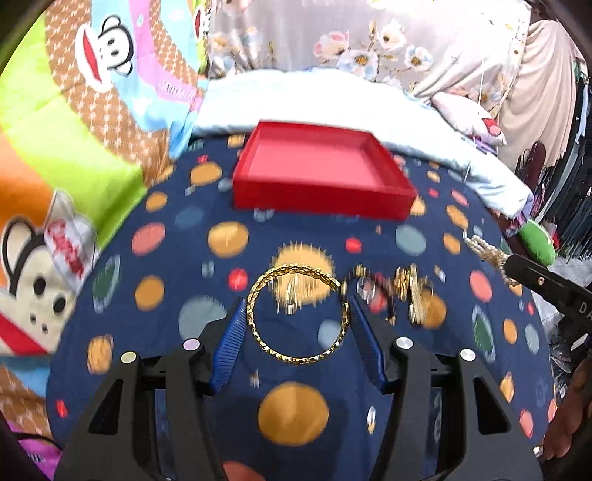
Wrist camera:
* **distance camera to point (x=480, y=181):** 0.50 m
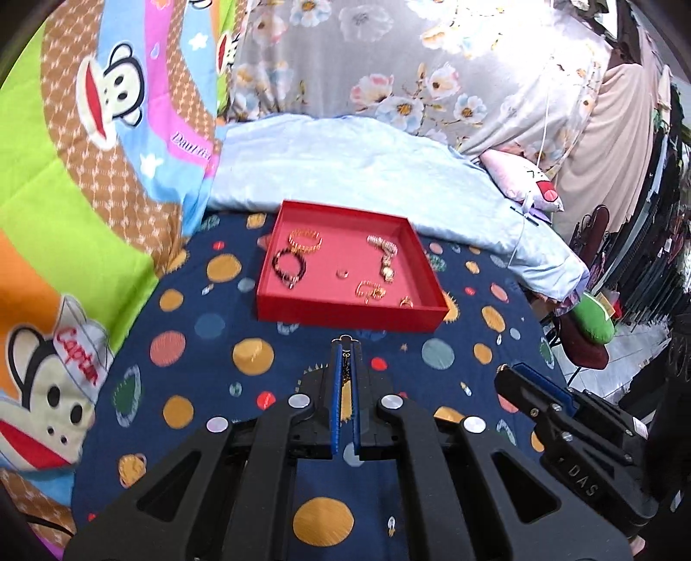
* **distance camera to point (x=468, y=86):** 0.88 m
